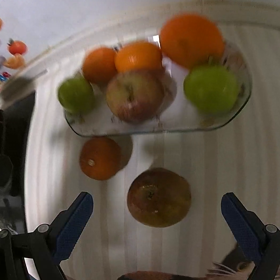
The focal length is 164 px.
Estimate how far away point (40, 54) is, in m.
0.280
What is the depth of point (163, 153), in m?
0.207
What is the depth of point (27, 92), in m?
0.339
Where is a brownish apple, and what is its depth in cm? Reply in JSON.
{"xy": [159, 197], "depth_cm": 14.4}
